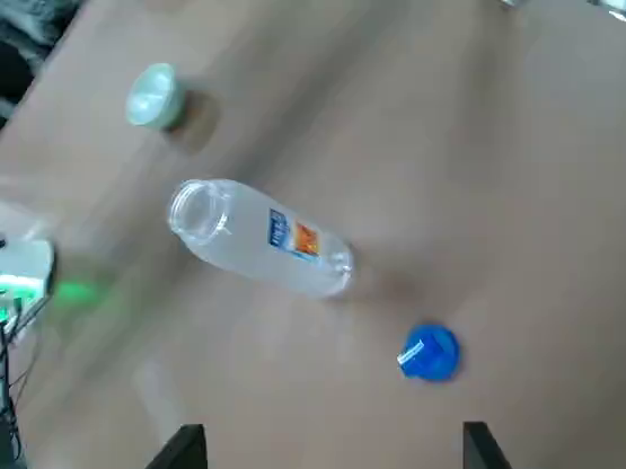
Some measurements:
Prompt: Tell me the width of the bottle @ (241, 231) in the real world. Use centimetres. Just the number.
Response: 8.4

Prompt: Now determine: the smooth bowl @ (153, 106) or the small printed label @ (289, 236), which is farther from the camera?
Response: smooth bowl

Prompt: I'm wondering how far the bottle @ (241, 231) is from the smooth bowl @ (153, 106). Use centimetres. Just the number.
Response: 60.2

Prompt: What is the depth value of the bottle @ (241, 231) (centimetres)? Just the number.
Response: 42.3

